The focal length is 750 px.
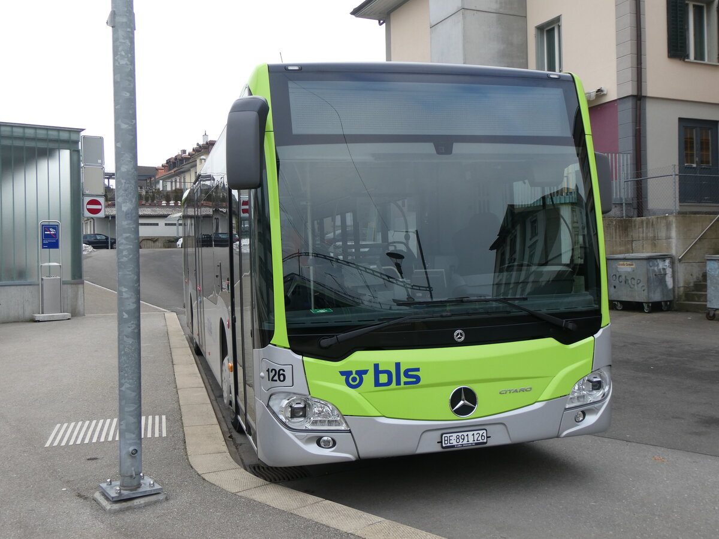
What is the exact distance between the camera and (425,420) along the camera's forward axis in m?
4.71

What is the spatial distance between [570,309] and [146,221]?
7394cm

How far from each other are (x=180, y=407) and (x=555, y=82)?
5164 millimetres

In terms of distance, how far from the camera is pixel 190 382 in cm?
962

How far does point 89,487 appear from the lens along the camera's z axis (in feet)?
17.6

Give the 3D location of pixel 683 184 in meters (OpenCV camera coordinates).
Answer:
(8.20, -2.15, 18.94)

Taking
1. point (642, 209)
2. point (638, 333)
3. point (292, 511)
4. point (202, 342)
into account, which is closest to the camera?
point (292, 511)

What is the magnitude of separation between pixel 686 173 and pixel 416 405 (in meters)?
16.8

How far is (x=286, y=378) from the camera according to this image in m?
4.62

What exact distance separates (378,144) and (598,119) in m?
16.3

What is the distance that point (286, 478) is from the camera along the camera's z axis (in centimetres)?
560

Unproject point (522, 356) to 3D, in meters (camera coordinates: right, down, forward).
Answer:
(1.06, 0.57, 4.88)

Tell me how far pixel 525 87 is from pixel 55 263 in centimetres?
1537

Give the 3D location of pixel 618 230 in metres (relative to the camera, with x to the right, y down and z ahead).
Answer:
(6.16, -0.93, 17.80)

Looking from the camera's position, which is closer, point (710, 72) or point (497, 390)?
point (497, 390)

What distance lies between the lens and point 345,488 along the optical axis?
17.4 ft

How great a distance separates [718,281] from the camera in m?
13.9

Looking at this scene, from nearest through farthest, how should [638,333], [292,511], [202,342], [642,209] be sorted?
[292,511]
[202,342]
[638,333]
[642,209]

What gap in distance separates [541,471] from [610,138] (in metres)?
15.5

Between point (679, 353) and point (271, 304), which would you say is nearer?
point (271, 304)

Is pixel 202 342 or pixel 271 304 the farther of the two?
pixel 202 342

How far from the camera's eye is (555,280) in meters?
5.07

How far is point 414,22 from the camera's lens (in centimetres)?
2669
